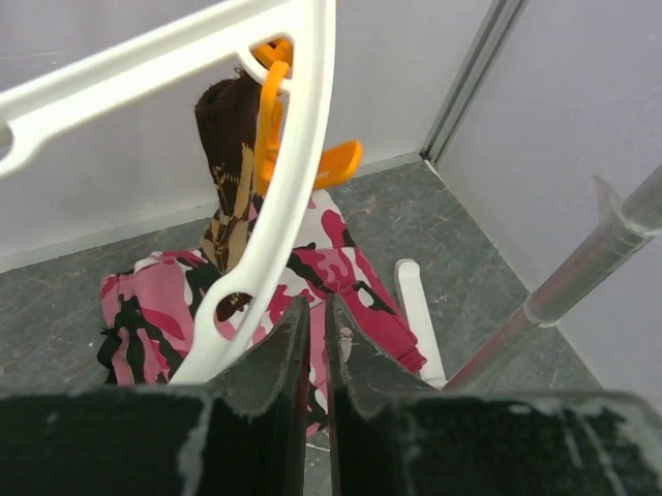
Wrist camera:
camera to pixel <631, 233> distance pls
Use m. 0.215 m
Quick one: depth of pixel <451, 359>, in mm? 548 mm
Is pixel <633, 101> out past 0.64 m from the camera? no
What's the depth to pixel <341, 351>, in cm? 9.5 cm
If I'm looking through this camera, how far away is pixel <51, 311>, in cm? 48.6 cm
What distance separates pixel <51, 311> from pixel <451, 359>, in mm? 466 mm
